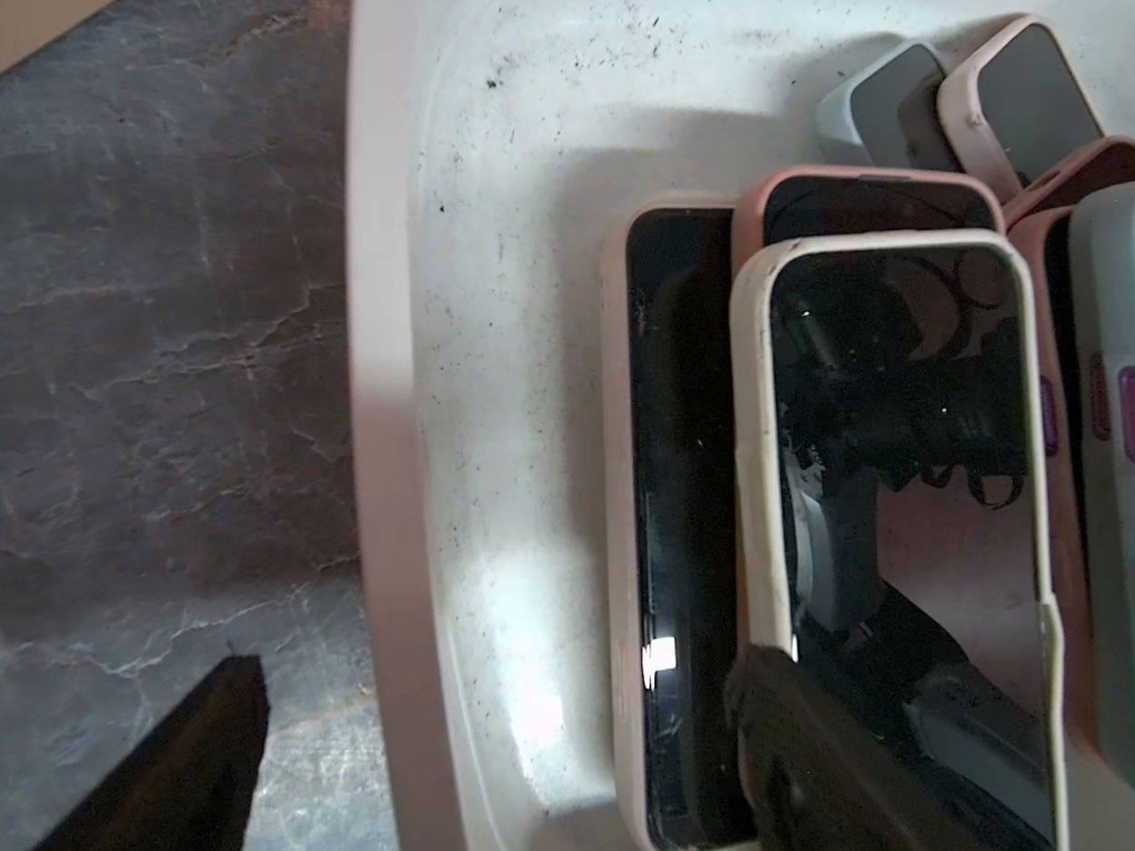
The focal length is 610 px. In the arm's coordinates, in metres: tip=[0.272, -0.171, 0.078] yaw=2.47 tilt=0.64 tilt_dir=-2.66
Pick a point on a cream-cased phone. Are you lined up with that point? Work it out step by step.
Cream-cased phone: at (893, 502)
Going straight down, the gripper lands at: (429, 572)
Error right in the image ≈ 0.094 m
Error up in the image ≈ 0.020 m
Image right, in the arm's axes = (cos(yaw), sin(yaw)) = (cos(2.47), sin(2.47)) = (-0.783, 0.622)
Image up, in the arm's axes = (-sin(yaw), cos(yaw)) = (-0.622, -0.783)
Move = error right × image right + error up × image up = 0.094 × (-0.783, 0.622) + 0.020 × (-0.622, -0.783) = (-0.086, 0.043) m
Target = tip + move = (0.272, -0.171) + (-0.086, 0.043) = (0.186, -0.128) m
Length of the move = √((-0.086)² + 0.043²) = 0.096 m
Lined up (within 0.02 m)? 0.096 ≥ 0.02, so no
